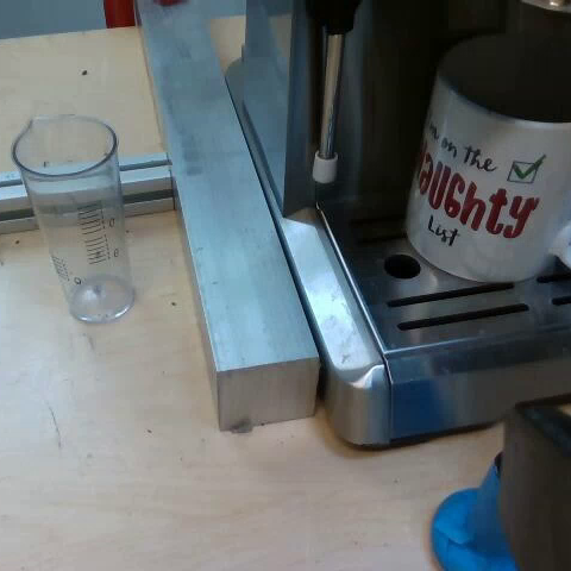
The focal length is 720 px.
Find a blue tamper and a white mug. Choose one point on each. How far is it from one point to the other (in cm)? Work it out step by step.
Blue tamper: pixel (463, 535), depth ≈ 31.7 cm
White mug: pixel (496, 155), depth ≈ 31.0 cm
Offset in the image plane ≈ 16.5 cm
Depth offset = 31.7 − 31.0 = 0.7 cm
Total distance = √(offset in the image plane² + depth offset²) = √(16.5² + 0.7²) = 16.5 cm
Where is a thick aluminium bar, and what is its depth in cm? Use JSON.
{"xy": [223, 239], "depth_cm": 40.2}
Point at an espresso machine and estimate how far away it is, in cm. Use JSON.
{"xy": [353, 356], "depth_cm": 34.0}
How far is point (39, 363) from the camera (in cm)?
41.1
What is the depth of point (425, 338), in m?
0.343
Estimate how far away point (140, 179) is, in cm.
47.4
